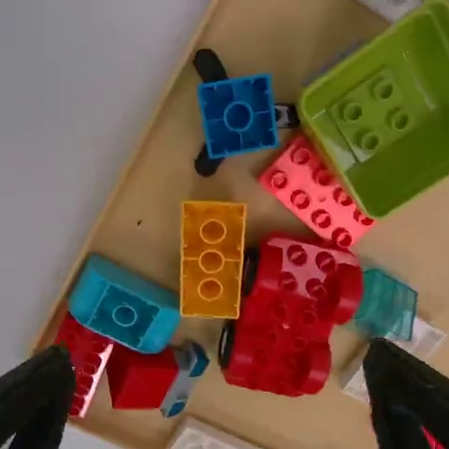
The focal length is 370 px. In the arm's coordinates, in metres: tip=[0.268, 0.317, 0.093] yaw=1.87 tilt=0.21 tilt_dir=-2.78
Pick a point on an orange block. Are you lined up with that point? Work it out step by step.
Orange block: at (212, 259)
Spot straight below the gripper: (222, 246)
Offset right in the picture ~ -0.005 m
Offset up in the picture ~ -0.008 m
Picture right, in the arm's axes = (cos(yaw), sin(yaw)) = (cos(1.87), sin(1.87)) = (-0.295, 0.956)
Picture up, in the arm's axes = (-sin(yaw), cos(yaw)) = (-0.956, -0.295)
Move = offset right * picture right + offset up * picture up = -0.005 * (-0.295, 0.956) + (-0.008) * (-0.956, -0.295) = (0.009, -0.002) m
Target = tip + move = (0.268, 0.317) + (0.009, -0.002) = (0.277, 0.315) m
Distance to move = sqrt(0.009**2 + (-0.002)**2) = 0.009 m
Lined up (within 0.02 m)? 0.009 < 0.02, so yes
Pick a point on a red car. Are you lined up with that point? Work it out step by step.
Red car: at (285, 319)
Spot straight below the gripper: (222, 246)
Offset right in the picture ~ 0.036 m
Offset up in the picture ~ -0.043 m
Picture right, in the arm's axes = (cos(yaw), sin(yaw)) = (cos(1.87), sin(1.87)) = (-0.295, 0.956)
Picture up, in the arm's axes = (-sin(yaw), cos(yaw)) = (-0.956, -0.295)
Move = offset right * picture right + offset up * picture up = 0.036 * (-0.295, 0.956) + (-0.043) * (-0.956, -0.295) = (0.030, 0.047) m
Target = tip + move = (0.268, 0.317) + (0.030, 0.047) = (0.298, 0.364) m
Distance to move = sqrt(0.030**2 + 0.047**2) = 0.056 m
Lined up (within 0.02 m)? 0.056 >= 0.02, so no
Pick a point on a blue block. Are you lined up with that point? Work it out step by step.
Blue block: at (238, 116)
Spot straight below the gripper: (222, 246)
Offset right in the picture ~ 0.009 m
Offset up in the picture ~ 0.065 m
Picture right, in the arm's axes = (cos(yaw), sin(yaw)) = (cos(1.87), sin(1.87)) = (-0.295, 0.956)
Picture up, in the arm's axes = (-sin(yaw), cos(yaw)) = (-0.956, -0.295)
Move = offset right * picture right + offset up * picture up = 0.009 * (-0.295, 0.956) + 0.065 * (-0.956, -0.295) = (-0.065, -0.011) m
Target = tip + move = (0.268, 0.317) + (-0.065, -0.011) = (0.203, 0.306) m
Distance to move = sqrt((-0.065)**2 + (-0.011)**2) = 0.066 m
Lined up (within 0.02 m)? 0.066 >= 0.02, so no
